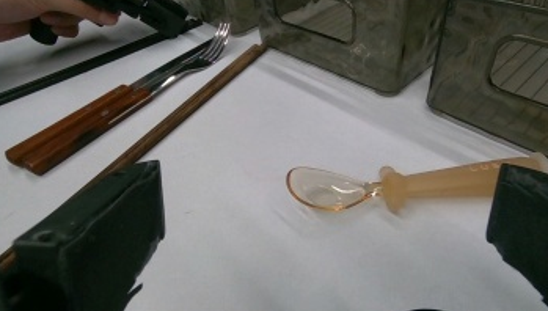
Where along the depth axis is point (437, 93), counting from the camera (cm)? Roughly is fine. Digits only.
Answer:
21
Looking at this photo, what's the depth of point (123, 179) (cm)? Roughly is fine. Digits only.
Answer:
7
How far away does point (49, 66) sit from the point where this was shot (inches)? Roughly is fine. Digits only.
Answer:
14
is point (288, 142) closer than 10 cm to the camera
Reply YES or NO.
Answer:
NO
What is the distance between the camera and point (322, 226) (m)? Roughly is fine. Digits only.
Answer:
0.17
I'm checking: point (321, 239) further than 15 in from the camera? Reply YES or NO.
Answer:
NO
